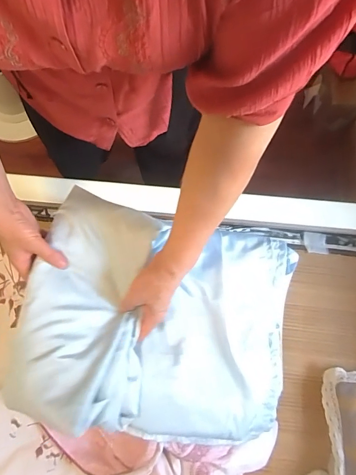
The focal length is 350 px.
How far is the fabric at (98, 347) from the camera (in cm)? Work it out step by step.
Opposite edges: (22, 304), (282, 363)
True size ≈ 38.2 cm
Size in the image = √((282 − 22)² + (363 − 304)²) = 267 px
Depth = focal length × true size ÷ size in the image = 350 × 38.2 ÷ 267 = 50.1 cm
